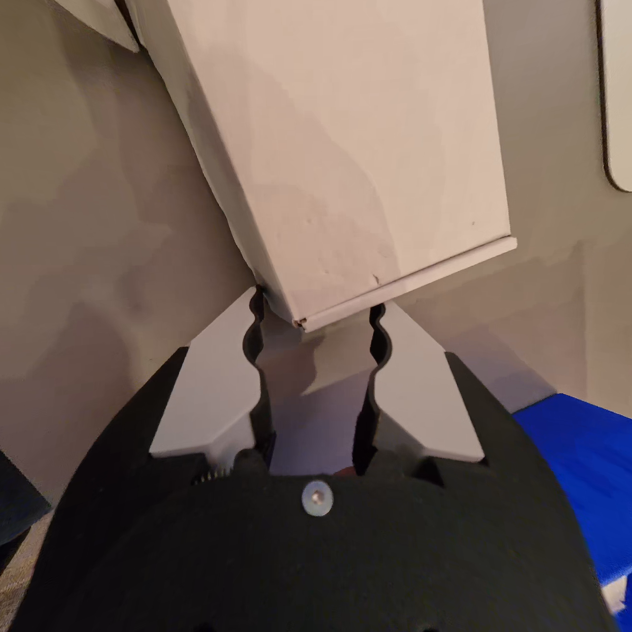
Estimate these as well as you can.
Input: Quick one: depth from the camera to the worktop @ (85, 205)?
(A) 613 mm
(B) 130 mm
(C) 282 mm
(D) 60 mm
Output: B
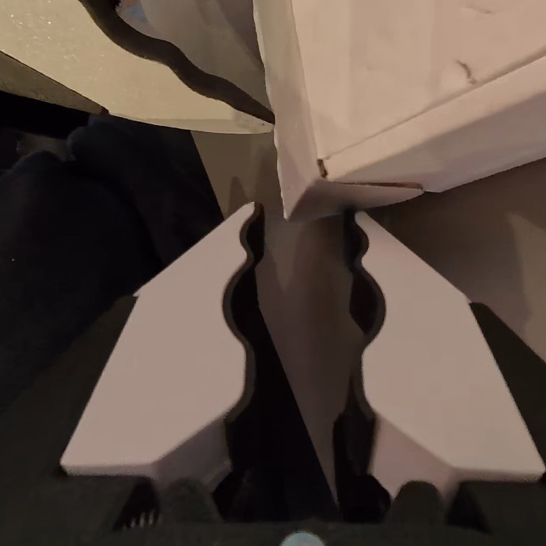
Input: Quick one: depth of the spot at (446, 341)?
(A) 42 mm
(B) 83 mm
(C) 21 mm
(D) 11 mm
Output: B
